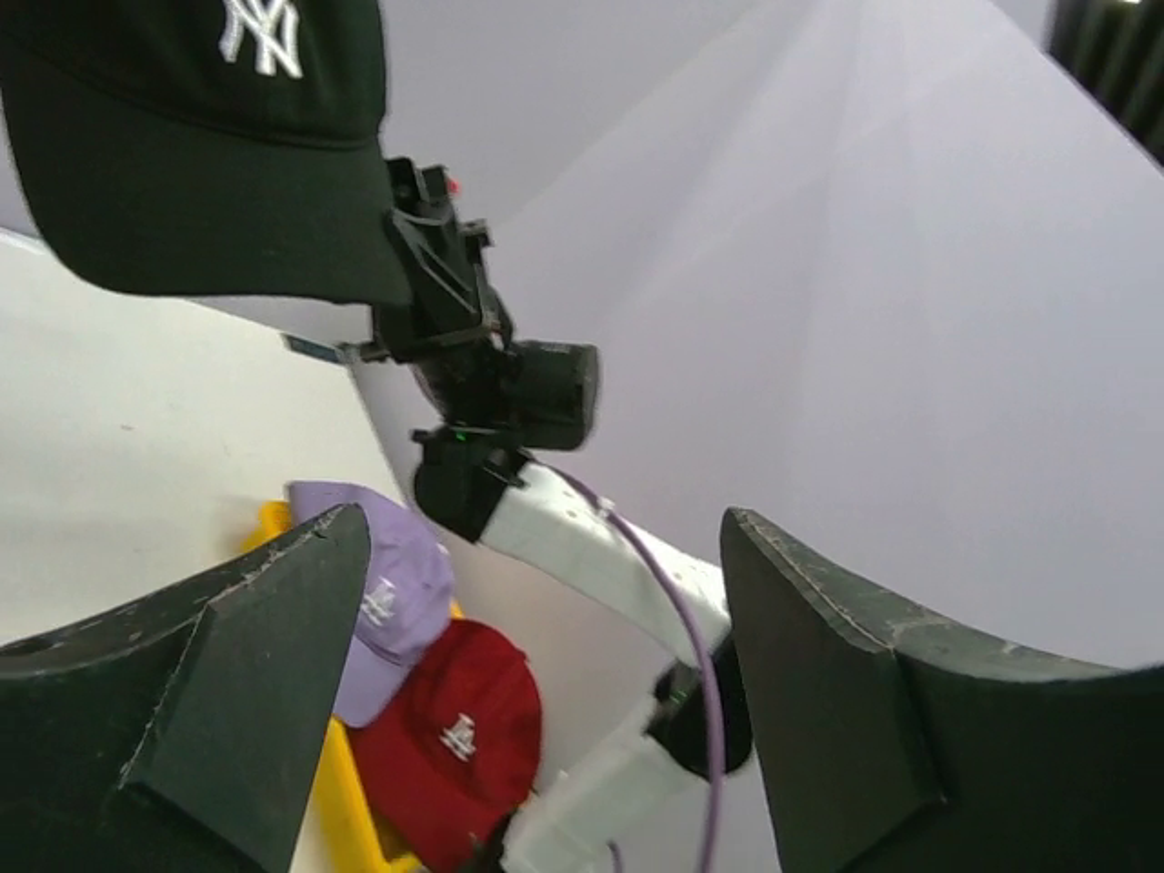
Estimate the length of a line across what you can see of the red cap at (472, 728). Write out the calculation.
True span ~ 20.0 cm
Edges: (389, 819), (528, 668)
Span in pixels = sqrt((528 - 389)**2 + (819 - 668)**2) = 205 px
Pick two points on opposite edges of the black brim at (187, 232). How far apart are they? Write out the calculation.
True span ~ 6.4 cm
Edges: (170, 295), (215, 132)
Span in pixels = sqrt((215 - 170)**2 + (295 - 132)**2) = 169 px
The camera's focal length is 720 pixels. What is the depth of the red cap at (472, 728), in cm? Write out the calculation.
Distance from the camera = focal length * true span / span in pixels = 720 * 20.0 / 205 = 70.2 cm
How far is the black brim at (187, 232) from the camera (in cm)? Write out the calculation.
Distance from the camera = focal length * true span / span in pixels = 720 * 6.4 / 169 = 27.3 cm
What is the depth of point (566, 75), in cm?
89.6
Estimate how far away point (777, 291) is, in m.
0.86
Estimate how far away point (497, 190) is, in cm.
101.7
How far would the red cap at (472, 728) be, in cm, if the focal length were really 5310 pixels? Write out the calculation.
Distance from the camera = focal length * true span / span in pixels = 5310 * 20.0 / 205 = 518.0 cm
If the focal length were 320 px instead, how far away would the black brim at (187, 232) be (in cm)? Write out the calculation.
Distance from the camera = focal length * true span / span in pixels = 320 * 6.4 / 169 = 12.1 cm
